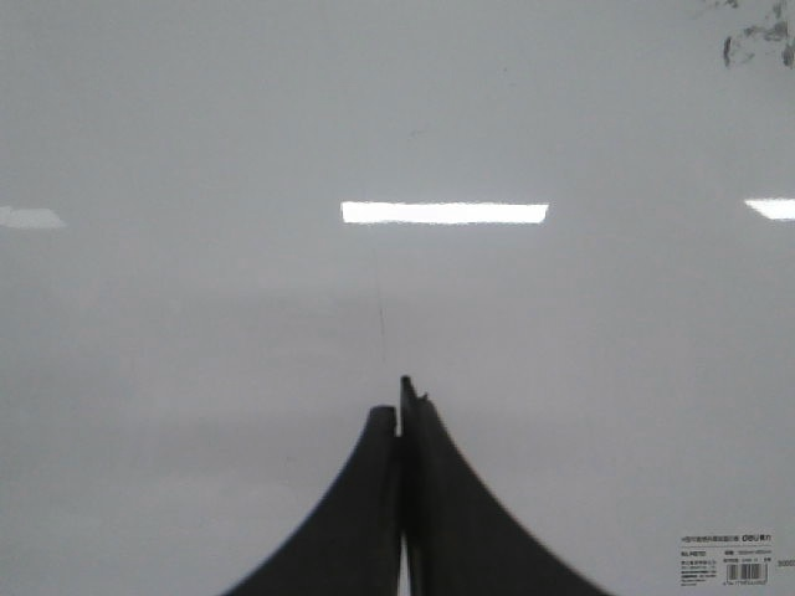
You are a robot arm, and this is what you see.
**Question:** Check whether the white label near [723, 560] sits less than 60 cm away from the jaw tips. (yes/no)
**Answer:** yes

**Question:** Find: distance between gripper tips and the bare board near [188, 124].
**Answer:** 25.2 cm

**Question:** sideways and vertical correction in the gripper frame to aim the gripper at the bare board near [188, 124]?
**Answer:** left 11.0 cm and up 3.7 cm

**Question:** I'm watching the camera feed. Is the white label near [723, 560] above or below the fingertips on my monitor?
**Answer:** below

